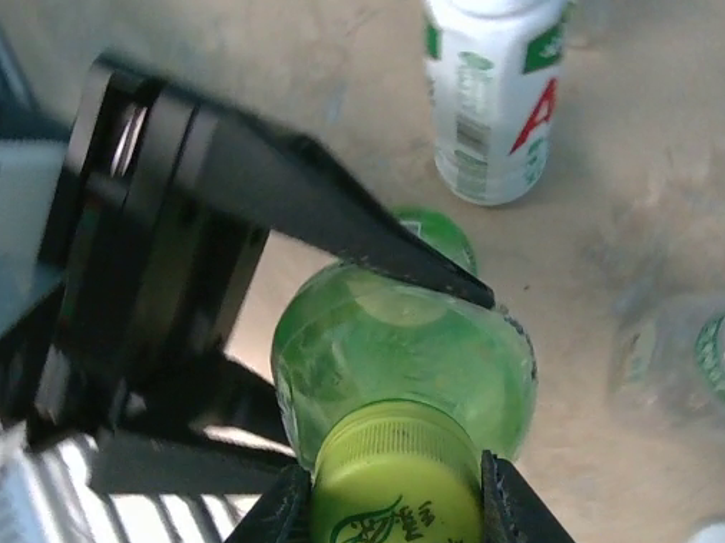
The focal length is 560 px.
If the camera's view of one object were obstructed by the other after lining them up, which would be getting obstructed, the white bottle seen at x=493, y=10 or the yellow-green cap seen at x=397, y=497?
The white bottle
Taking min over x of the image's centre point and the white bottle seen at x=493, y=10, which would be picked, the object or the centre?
The centre
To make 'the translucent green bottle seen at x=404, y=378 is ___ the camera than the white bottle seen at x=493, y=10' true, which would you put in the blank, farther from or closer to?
Closer to
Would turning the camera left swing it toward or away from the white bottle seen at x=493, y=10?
Away from
